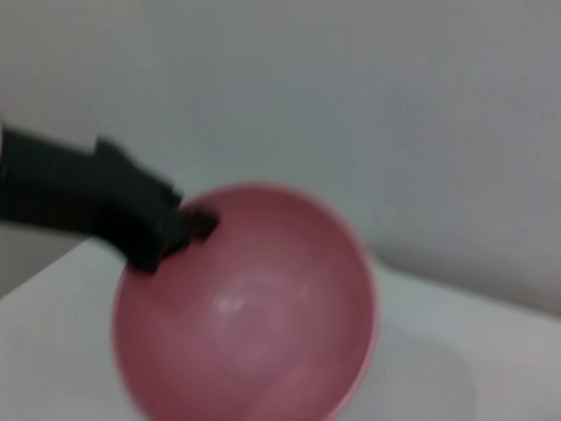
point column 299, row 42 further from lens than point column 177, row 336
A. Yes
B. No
A
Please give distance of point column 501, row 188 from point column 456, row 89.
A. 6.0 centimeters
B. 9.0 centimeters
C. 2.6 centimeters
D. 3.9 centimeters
B
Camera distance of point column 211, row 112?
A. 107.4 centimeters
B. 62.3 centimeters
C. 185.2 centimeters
B
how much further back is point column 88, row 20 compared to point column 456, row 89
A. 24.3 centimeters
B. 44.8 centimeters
A
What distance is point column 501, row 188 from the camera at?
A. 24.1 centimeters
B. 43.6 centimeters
B
